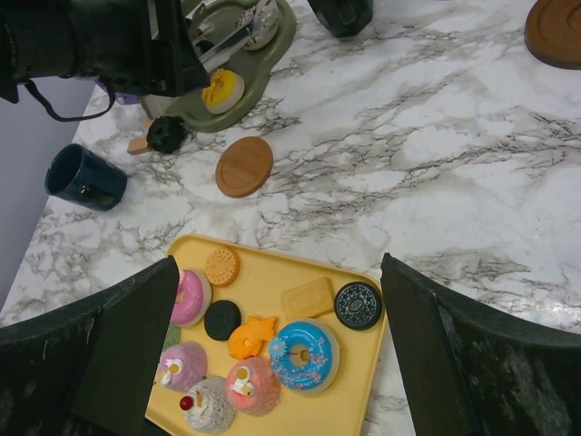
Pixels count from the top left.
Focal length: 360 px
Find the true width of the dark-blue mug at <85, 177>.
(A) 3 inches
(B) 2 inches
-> A
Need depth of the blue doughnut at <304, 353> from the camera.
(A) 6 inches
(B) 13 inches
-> B
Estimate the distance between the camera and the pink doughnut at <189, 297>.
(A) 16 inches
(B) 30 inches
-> A
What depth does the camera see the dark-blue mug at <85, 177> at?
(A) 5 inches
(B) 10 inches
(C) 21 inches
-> C
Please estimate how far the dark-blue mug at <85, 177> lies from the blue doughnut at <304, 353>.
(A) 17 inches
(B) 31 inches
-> A
